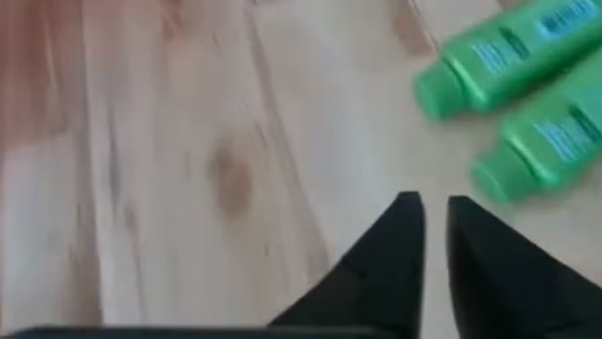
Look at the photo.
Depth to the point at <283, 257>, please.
Around 24.3 centimetres.
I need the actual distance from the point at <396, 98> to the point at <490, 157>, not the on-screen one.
About 6.1 centimetres, straight-line.
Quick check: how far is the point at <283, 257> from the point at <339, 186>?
I'd say 4.1 centimetres.
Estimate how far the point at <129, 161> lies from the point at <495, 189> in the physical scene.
About 17.8 centimetres.
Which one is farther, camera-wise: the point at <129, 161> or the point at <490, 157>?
Looks like the point at <129, 161>.
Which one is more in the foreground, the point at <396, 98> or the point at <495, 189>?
Closer: the point at <495, 189>
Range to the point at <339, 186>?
Approximately 25.0 centimetres.
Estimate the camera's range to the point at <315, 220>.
Looks like 24.6 centimetres.
